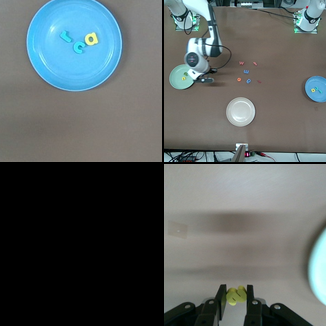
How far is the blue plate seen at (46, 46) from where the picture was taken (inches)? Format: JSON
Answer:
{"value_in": 22.7}
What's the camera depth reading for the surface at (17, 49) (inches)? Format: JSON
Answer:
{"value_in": 23.4}
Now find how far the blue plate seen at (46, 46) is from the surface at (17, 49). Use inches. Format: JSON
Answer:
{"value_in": 2.7}
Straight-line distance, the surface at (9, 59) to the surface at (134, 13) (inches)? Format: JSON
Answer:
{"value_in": 11.4}
